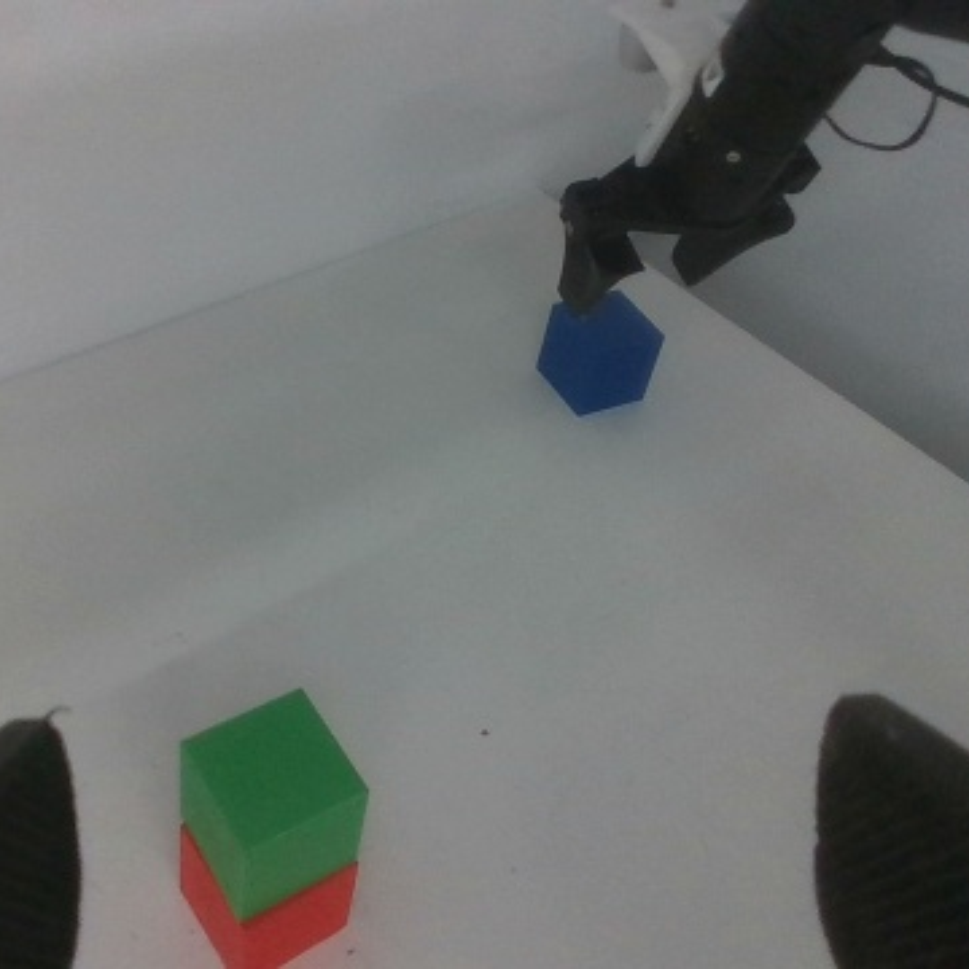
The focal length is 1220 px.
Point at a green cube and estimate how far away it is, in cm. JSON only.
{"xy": [273, 790], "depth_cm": 42.2}
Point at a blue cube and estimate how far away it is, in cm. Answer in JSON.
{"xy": [601, 345], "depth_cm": 71.8}
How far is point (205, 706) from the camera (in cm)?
56.7
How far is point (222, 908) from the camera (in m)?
0.453
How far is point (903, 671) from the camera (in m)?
0.623
